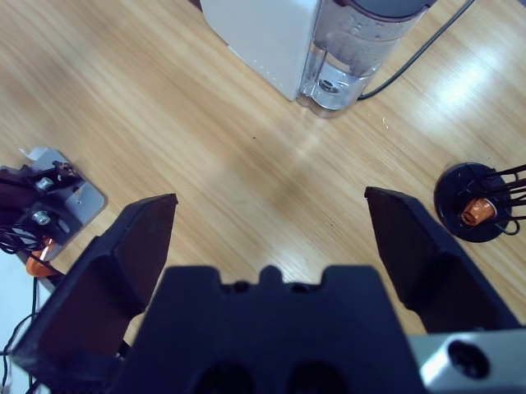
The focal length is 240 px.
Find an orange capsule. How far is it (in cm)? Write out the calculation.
Pixel: (477, 208)
Edge pixels: (472, 200), (482, 223)
Size in pixels = sqrt((482 - 472)**2 + (223 - 200)**2) = 25 px
Real size ~ 3.0 cm
Distance = focal length * real size / size in pixels = 240 * 3.0 / 25 = 28.8 cm
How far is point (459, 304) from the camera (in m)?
0.067
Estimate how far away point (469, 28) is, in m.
0.372
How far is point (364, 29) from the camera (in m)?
0.194
